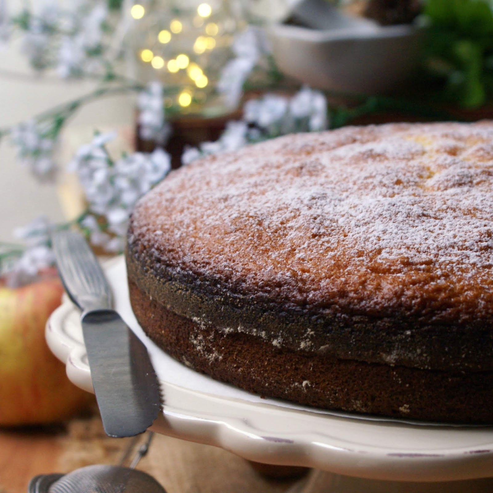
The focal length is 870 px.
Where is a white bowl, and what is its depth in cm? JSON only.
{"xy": [347, 56], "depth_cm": 91.6}
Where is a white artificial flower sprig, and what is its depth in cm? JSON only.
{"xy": [268, 122], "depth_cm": 84.9}
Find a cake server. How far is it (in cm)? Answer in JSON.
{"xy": [108, 342], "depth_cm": 58.1}
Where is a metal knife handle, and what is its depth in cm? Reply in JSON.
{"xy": [81, 271], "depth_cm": 66.6}
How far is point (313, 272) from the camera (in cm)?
53.9
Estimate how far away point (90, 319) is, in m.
0.606
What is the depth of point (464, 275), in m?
0.529
